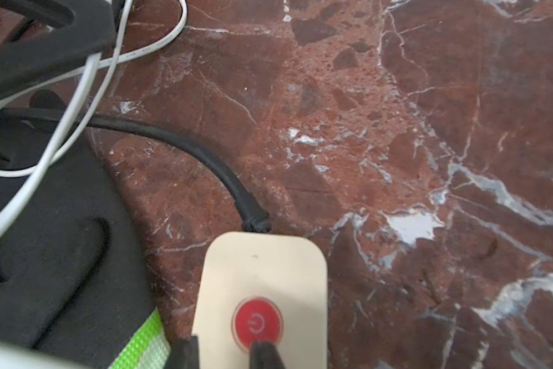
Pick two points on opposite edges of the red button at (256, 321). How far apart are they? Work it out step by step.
Actual size ≈ 1.7 cm
Edge pixels: (232, 328), (281, 316)
Apparent size = √((281 − 232)² + (328 − 316)²) = 50 px
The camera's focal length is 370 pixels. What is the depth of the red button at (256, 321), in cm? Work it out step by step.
Depth = focal length × actual size / apparent size = 370 × 1.7 / 50 = 12.6 cm
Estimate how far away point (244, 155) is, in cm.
20.1
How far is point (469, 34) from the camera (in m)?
0.21
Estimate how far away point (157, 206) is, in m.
0.20
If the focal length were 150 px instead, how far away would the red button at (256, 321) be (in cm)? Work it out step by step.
Depth = focal length × actual size / apparent size = 150 × 1.7 / 50 = 5.1 cm
